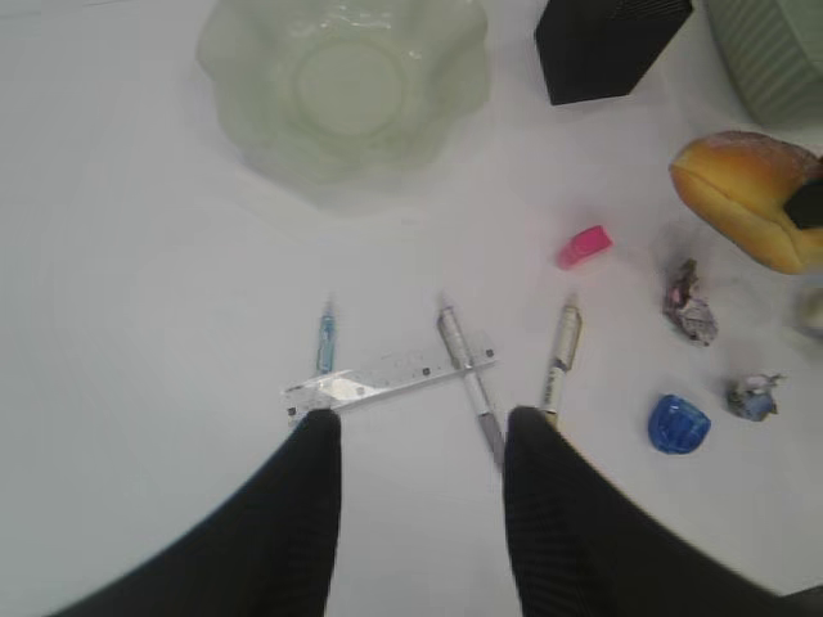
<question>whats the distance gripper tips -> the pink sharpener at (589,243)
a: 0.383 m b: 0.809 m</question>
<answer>a: 0.383 m</answer>
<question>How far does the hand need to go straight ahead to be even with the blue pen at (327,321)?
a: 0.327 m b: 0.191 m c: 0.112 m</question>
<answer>a: 0.327 m</answer>
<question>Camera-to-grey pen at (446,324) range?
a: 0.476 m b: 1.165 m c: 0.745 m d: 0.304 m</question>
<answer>a: 0.476 m</answer>
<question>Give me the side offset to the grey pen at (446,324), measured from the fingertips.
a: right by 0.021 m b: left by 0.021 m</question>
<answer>a: right by 0.021 m</answer>
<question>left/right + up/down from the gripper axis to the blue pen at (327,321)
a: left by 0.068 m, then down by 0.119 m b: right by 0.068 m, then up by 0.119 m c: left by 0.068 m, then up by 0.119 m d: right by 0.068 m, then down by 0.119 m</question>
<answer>a: left by 0.068 m, then down by 0.119 m</answer>
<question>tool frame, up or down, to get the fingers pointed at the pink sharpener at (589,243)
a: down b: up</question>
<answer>a: down</answer>
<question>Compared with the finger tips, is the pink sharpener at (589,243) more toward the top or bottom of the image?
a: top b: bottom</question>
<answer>a: top</answer>
